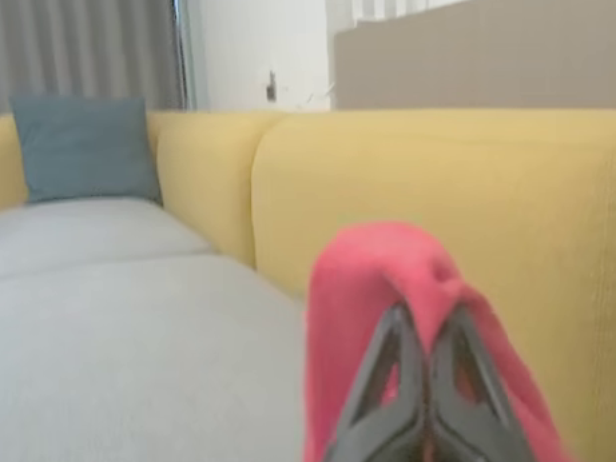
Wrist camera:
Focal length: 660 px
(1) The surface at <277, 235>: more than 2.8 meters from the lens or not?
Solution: nope
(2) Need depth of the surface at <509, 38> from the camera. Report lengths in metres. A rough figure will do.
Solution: 1.1 meters from the camera.
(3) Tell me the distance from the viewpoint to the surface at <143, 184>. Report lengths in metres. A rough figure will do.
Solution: 2.7 meters or so.
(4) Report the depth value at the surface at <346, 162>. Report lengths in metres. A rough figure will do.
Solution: Roughly 1.1 meters.
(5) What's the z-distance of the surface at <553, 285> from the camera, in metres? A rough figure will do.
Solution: I'd estimate 0.6 meters.
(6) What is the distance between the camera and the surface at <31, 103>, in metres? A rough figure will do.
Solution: Roughly 2.6 meters from the viewpoint.
